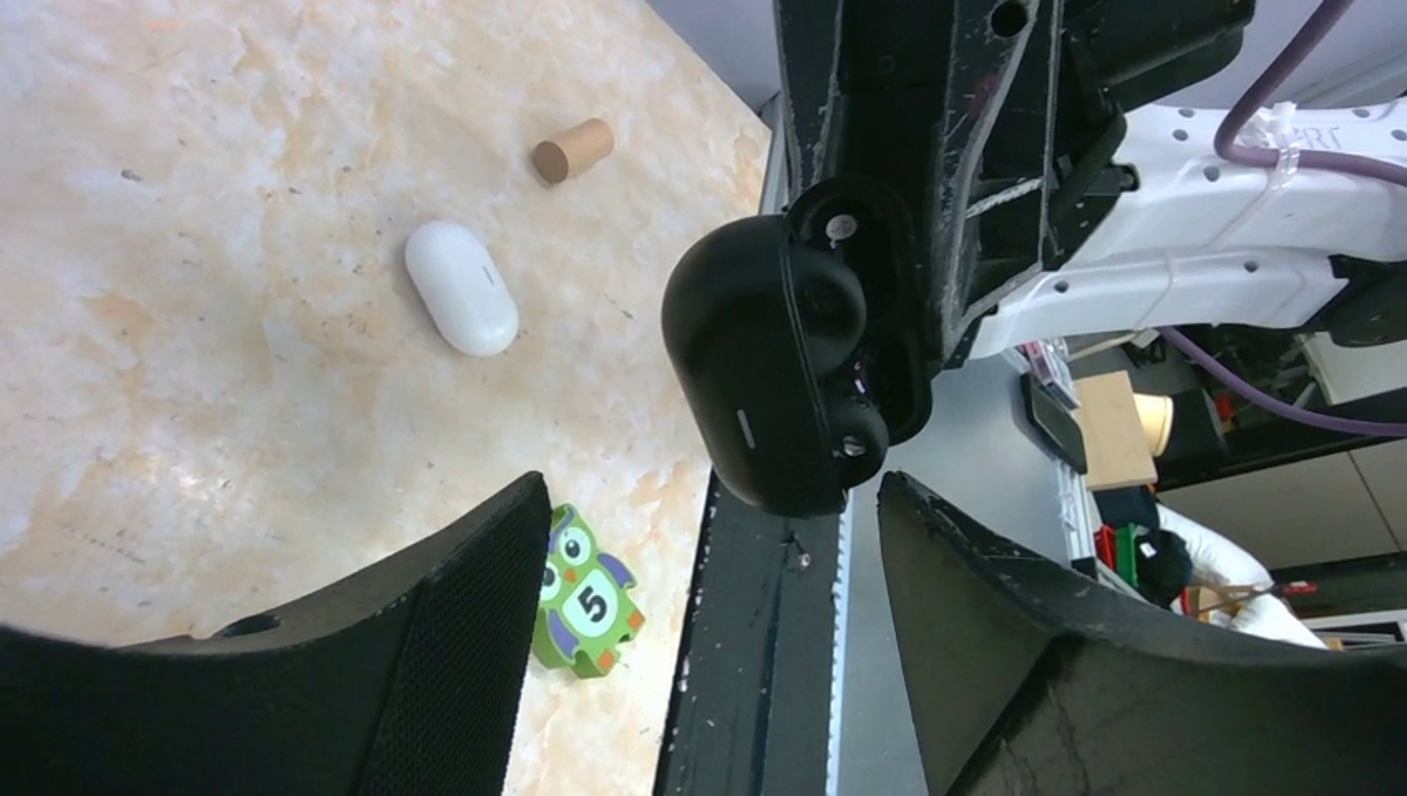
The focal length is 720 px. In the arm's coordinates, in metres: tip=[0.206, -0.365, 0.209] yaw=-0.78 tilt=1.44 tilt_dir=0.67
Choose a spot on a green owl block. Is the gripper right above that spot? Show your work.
Green owl block: pixel (588, 614)
Going straight down, the gripper lands at: (715, 491)
Gap right in the image ≈ 0.083 m (measured in the arm's xy plane; from this camera angle, the point appears left of the landing spot)
Gap up in the image ≈ 0.019 m (measured in the arm's xy plane; from this camera angle, the point appears below the landing spot)
Image right, in the arm's axes = (cos(yaw), sin(yaw)) = (cos(-0.78), sin(-0.78)) = (0.711, -0.703)
Image up, in the arm's axes = (-sin(yaw), cos(yaw)) = (0.703, 0.711)
Move = gap right × image right + gap up × image up = 0.083 × (0.711, -0.703) + 0.019 × (0.703, 0.711) = (0.072, -0.045) m
Target = tip + move = (0.206, -0.365) + (0.072, -0.045) = (0.278, -0.410) m
Distance to move = √(0.072² + (-0.045)²) = 0.085 m
Lined up (within 0.02 m)? 0.085 ≥ 0.02, so no
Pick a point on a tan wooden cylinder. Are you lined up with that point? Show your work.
Tan wooden cylinder: pixel (569, 153)
Going straight down, the gripper lands at: (715, 491)
Gap right in the image ≈ 0.033 m (measured in the arm's xy plane; from this camera angle, the point appears left of the landing spot)
Gap up in the image ≈ 0.266 m
Image right, in the arm's axes = (cos(yaw), sin(yaw)) = (cos(-0.78), sin(-0.78)) = (0.711, -0.703)
Image up, in the arm's axes = (-sin(yaw), cos(yaw)) = (0.703, 0.711)
Move = gap right × image right + gap up × image up = 0.033 × (0.711, -0.703) + 0.266 × (0.703, 0.711) = (0.210, 0.166) m
Target = tip + move = (0.206, -0.365) + (0.210, 0.166) = (0.416, -0.199) m
Distance to move = √(0.210² + 0.166²) = 0.268 m
Lined up (within 0.02 m)? 0.268 ≥ 0.02, so no
